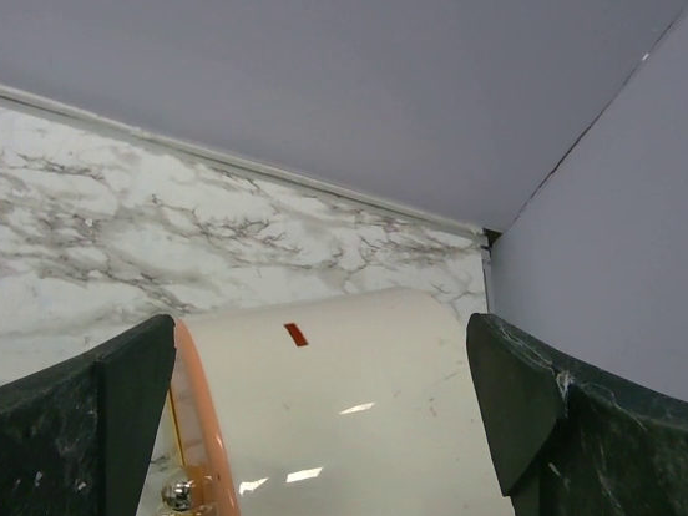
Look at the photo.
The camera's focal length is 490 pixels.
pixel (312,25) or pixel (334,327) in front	Pixel (334,327).
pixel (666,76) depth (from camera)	0.52 metres.
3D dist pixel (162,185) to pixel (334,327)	0.43 metres.
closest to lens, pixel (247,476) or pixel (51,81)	Pixel (247,476).
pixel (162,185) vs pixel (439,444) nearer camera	Pixel (439,444).
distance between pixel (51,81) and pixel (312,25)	0.36 metres.
